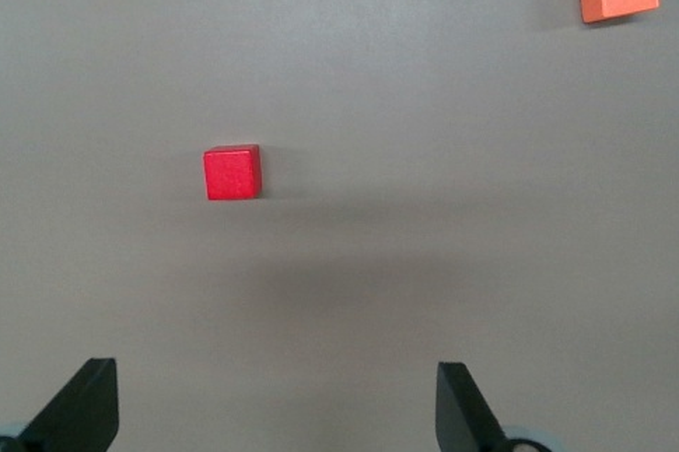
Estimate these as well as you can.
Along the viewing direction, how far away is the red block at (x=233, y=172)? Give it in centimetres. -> Approx. 53.9 cm.
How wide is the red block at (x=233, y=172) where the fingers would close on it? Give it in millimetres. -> Approx. 56 mm.
